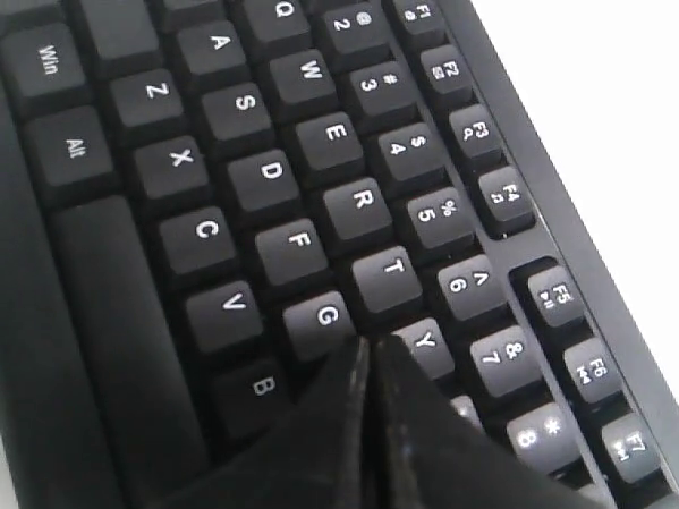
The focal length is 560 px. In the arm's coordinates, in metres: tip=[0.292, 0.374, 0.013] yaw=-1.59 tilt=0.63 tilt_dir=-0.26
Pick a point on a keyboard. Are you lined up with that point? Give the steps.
Keyboard: pixel (247, 184)
Spot straight below the gripper: (365, 405)
Error right in the picture ≈ -0.029 m
Error up in the picture ≈ 0.050 m
Picture right, in the arm's axes = (cos(yaw), sin(yaw)) = (cos(-1.59), sin(-1.59)) = (-0.019, -1.000)
Picture up, in the arm's axes = (-sin(yaw), cos(yaw)) = (1.000, -0.019)
Move = error right · picture right + error up · picture up = -0.029 · (-0.019, -1.000) + 0.050 · (1.000, -0.019) = (0.051, 0.028) m
New position = tip + move = (0.292, 0.374) + (0.051, 0.028) = (0.343, 0.402) m
Distance to move = √(0.051² + 0.028²) = 0.058 m
Lined up (within 0.02 m)? 0.058 ≥ 0.02, so no
